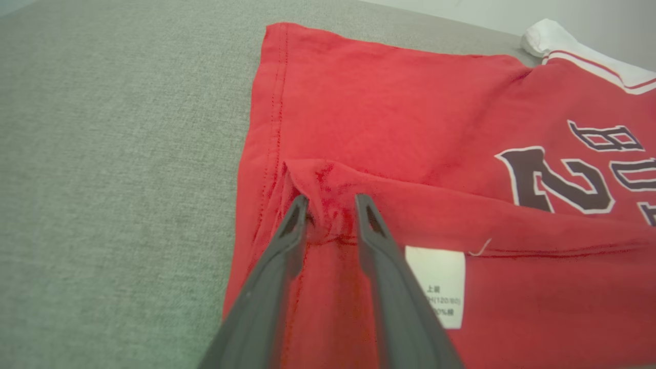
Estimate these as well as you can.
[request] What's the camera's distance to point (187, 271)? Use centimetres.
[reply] about 10.4 centimetres
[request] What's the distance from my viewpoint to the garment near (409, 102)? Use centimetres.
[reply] about 17.9 centimetres
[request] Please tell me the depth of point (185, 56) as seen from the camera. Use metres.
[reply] about 0.171 metres
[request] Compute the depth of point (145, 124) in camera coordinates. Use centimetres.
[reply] about 13.4 centimetres
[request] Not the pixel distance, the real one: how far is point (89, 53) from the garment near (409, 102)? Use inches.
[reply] about 9.1 inches
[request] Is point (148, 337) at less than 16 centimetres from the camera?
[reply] yep
